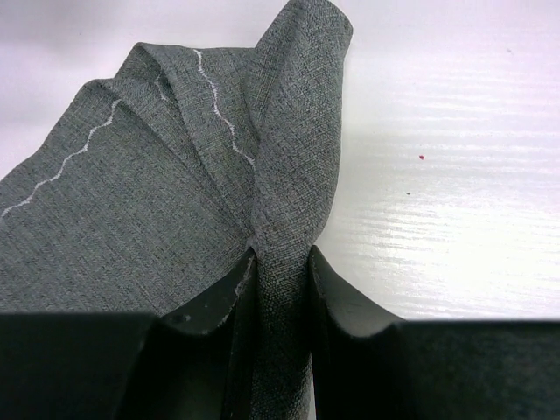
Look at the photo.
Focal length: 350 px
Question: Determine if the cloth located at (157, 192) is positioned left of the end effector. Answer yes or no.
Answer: Yes.

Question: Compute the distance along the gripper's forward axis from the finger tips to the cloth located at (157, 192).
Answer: 4.7 centimetres.

